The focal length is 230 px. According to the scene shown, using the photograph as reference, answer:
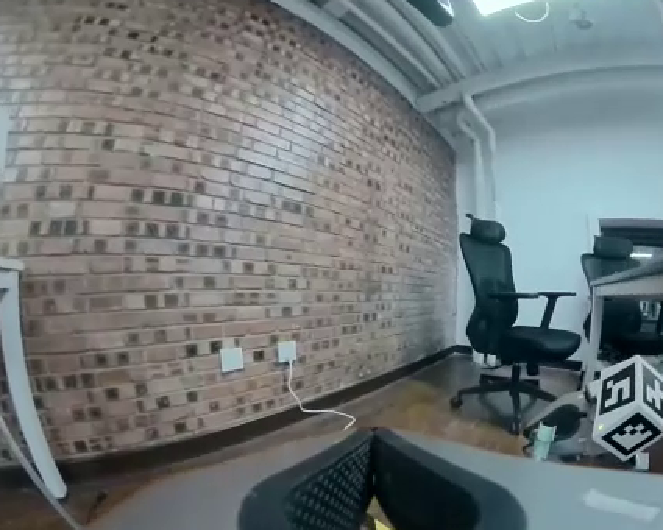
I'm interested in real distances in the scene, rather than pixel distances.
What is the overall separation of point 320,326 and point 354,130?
47.50 inches

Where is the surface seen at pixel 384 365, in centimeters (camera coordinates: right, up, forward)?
(35.0, -67.6, 145.6)

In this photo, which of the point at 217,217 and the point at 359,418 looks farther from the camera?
the point at 359,418

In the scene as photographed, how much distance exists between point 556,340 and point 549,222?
1.434 m

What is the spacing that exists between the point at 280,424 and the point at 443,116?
279.5 centimetres

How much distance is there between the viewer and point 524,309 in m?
1.678

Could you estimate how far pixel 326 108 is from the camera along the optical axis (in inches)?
51.03

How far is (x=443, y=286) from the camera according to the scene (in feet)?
6.806

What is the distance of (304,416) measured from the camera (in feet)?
3.367

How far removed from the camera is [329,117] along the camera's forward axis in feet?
4.290

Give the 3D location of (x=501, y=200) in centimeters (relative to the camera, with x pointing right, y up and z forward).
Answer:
(159.0, 69.3, 192.3)

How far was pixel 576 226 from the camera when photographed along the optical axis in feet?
4.589

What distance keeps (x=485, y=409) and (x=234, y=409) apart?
129.6cm

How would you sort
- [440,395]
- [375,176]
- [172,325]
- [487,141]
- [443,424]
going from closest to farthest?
[172,325], [443,424], [440,395], [375,176], [487,141]

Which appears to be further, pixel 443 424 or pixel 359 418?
pixel 359 418

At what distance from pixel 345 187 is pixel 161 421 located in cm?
139.9

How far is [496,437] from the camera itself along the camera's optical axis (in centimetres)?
70.3

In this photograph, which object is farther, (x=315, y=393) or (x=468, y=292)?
(x=468, y=292)

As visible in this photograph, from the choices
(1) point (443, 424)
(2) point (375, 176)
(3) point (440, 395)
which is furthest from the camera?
(2) point (375, 176)

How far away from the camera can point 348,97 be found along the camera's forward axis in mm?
1412

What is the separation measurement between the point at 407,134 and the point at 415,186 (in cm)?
44.6

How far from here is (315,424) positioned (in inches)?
38.45

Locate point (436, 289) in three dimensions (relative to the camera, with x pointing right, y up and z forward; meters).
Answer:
(0.929, -0.196, 1.960)
